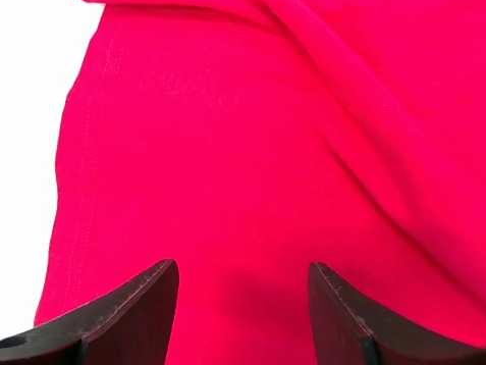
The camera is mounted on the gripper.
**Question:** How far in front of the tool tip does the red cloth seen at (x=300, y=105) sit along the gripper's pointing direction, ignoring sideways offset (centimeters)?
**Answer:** 9.5 centimeters ahead.

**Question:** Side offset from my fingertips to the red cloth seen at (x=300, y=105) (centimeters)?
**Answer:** Around 2.7 centimeters to the right.

